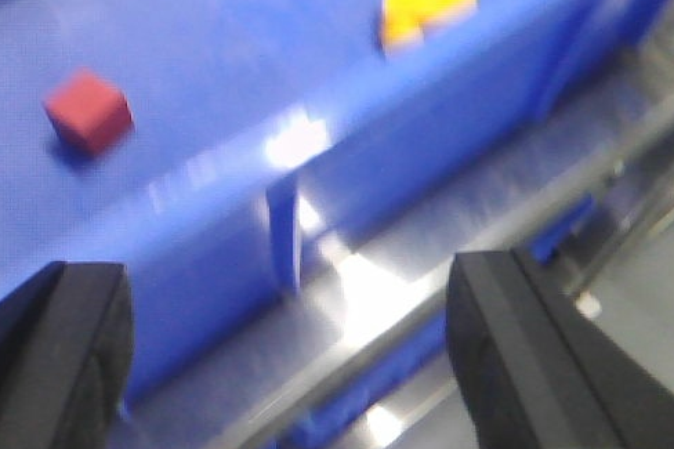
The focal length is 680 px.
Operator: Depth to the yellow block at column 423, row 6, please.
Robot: Its depth is about 45.9 cm.
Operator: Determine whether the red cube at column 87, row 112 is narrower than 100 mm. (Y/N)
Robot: Y
